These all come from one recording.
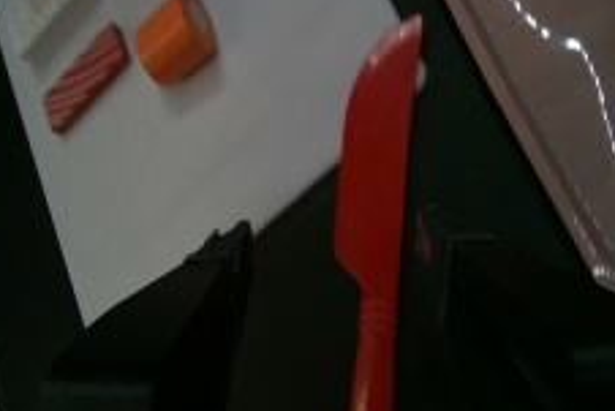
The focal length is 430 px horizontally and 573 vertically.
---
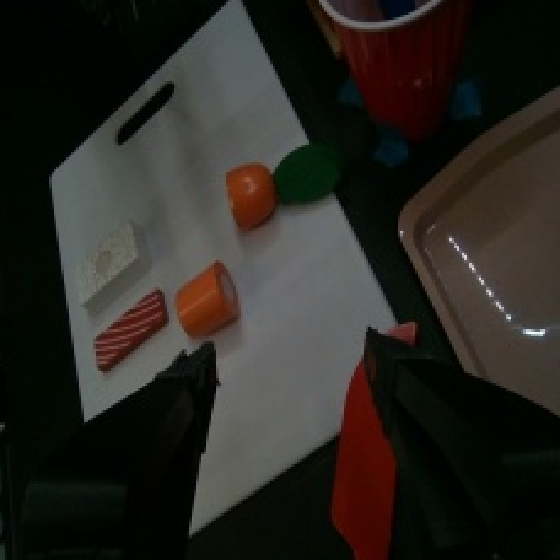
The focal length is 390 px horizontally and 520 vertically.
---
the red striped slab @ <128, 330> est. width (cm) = 3.1
